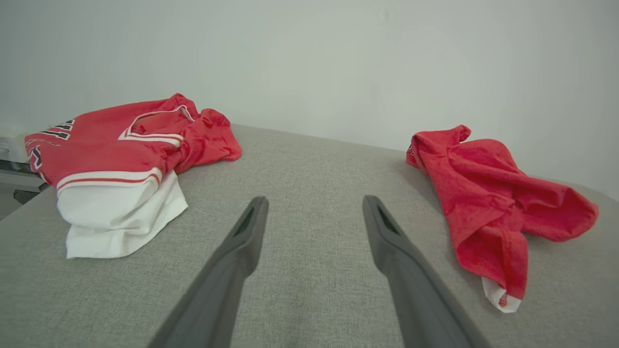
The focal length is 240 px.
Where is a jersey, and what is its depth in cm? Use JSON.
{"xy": [111, 150], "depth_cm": 24.5}
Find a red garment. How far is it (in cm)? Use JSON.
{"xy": [483, 194], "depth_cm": 25.7}
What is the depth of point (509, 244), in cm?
20.0
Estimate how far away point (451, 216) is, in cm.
26.9
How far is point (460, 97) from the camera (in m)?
0.602
